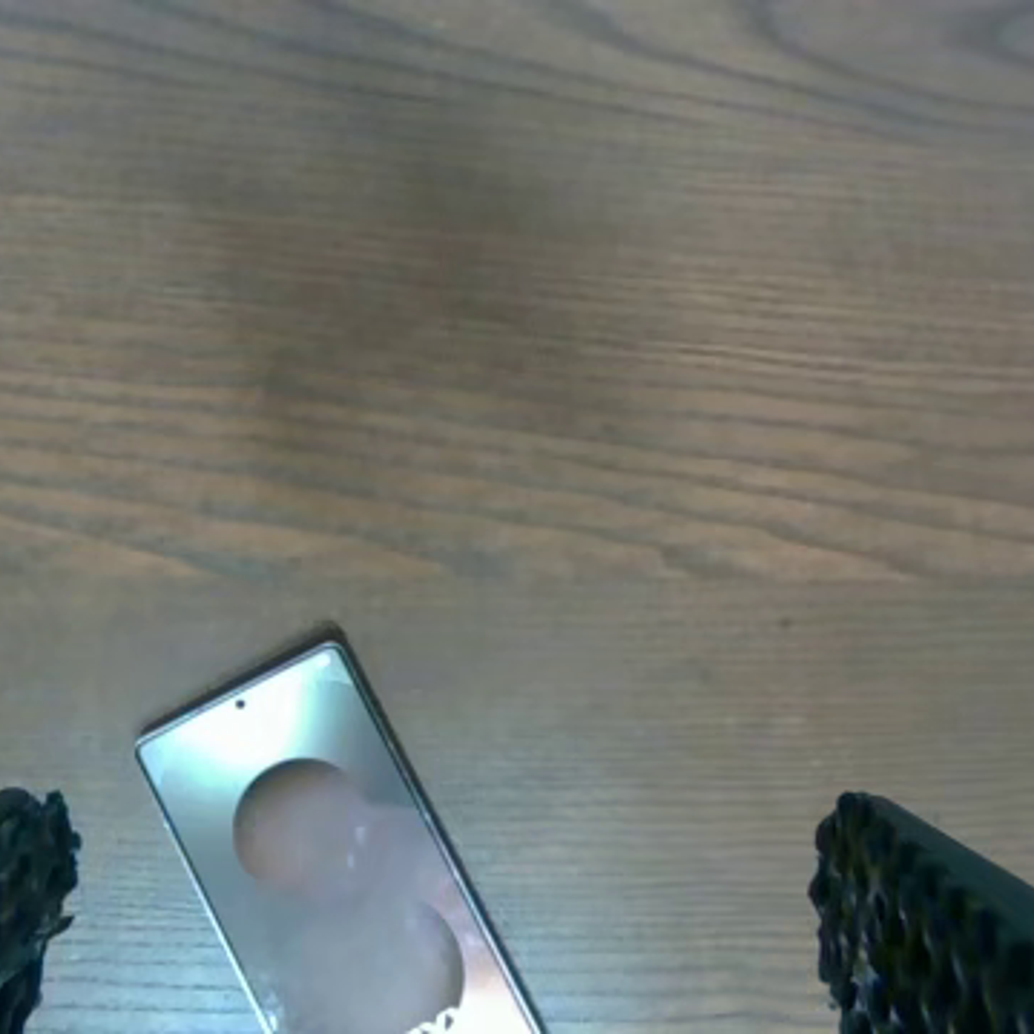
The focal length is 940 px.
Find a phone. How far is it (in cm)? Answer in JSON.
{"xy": [346, 914], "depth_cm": 31.4}
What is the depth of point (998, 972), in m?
0.07
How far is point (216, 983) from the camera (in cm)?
30.4
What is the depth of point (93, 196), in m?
0.34
